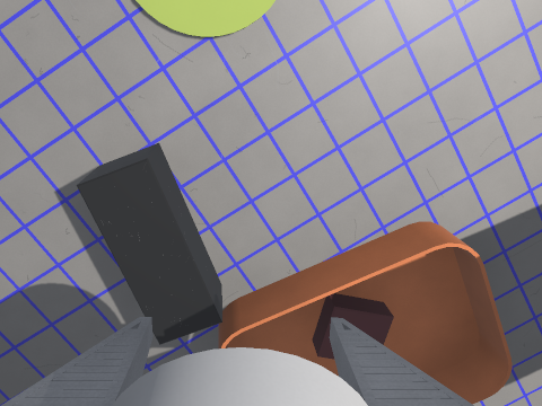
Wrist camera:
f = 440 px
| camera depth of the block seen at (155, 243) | 22.0 cm |
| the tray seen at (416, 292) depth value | 29.4 cm |
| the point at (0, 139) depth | 23.7 cm |
